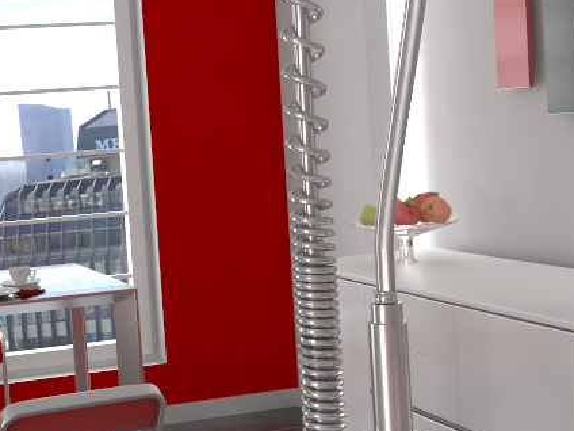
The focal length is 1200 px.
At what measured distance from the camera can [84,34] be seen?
5.74 meters

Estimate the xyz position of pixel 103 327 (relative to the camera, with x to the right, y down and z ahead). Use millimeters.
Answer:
(-901, 550, 5847)

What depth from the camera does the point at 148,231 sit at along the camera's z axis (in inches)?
233

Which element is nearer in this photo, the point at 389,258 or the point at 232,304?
the point at 389,258

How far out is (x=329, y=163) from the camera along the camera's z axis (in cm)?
555

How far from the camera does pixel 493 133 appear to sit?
184 inches

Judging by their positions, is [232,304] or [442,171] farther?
[232,304]

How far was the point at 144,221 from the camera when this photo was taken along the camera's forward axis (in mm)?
5907

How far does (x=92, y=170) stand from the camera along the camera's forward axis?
5.79 meters

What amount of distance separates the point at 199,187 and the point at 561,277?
2325mm

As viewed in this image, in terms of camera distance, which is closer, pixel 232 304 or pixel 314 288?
pixel 314 288

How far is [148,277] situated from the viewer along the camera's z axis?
5.93 meters

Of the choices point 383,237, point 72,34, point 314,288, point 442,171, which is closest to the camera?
point 383,237

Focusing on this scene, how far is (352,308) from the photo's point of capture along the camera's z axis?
14.3 ft

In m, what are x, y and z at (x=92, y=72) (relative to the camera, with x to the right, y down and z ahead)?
(-0.94, -0.69, 5.76)

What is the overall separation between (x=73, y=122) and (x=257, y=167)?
94 centimetres

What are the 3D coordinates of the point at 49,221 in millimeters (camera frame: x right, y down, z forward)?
(-1144, 30, 5710)

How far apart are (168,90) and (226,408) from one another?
1.60 meters

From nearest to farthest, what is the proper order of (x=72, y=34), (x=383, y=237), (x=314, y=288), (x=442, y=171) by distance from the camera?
(x=383, y=237) → (x=314, y=288) → (x=442, y=171) → (x=72, y=34)

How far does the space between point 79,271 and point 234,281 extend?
7.12ft

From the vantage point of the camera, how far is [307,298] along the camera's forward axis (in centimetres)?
93

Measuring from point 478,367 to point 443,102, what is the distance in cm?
167

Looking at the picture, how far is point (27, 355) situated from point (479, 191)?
7.59ft
